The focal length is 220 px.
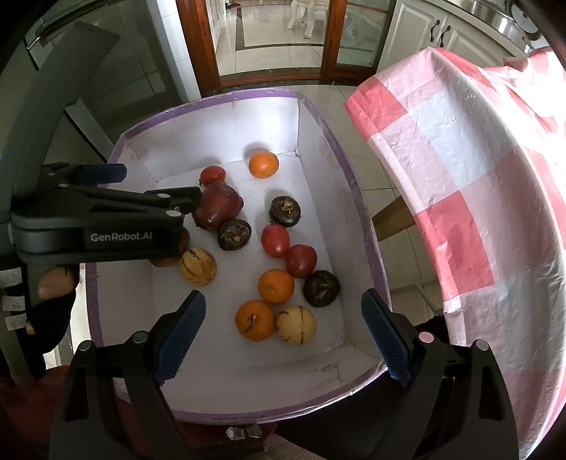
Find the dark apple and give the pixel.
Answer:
[170,260]

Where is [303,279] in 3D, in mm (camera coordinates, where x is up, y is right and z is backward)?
(-53, 23, -259)

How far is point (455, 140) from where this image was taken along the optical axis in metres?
0.089

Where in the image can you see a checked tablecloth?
(478, 184)

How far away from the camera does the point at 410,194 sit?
0.114 m

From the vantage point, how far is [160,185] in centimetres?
30.9

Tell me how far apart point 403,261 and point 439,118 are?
2.592ft

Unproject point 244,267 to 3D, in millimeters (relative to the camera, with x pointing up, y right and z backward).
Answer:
(-41, -49, -266)

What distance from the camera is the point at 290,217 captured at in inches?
10.62

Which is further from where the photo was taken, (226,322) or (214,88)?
(214,88)

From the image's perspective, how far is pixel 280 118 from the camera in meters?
0.266

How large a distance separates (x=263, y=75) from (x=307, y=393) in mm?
1575

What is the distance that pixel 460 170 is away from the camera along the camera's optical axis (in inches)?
3.54

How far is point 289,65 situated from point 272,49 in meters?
0.402

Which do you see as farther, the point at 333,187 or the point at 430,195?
the point at 333,187

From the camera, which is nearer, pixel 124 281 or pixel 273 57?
pixel 124 281

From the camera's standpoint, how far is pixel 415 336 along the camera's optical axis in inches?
2.60

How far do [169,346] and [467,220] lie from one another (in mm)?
156

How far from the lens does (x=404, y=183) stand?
0.116 m
